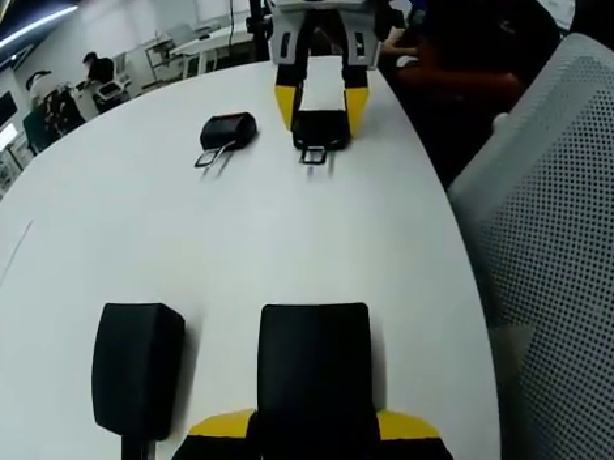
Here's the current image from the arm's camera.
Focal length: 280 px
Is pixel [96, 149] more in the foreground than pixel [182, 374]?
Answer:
nope
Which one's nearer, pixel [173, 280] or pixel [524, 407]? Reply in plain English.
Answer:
Between pixel [173, 280] and pixel [524, 407], the one that comes first in depth is pixel [524, 407].
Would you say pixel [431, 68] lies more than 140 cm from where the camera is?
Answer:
nope
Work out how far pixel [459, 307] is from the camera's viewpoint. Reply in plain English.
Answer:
Looking through the camera, pixel [459, 307] is about 14.0 cm away.
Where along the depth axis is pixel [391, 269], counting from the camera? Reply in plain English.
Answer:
The z-distance from the camera to pixel [391, 269] is 16.1 cm.
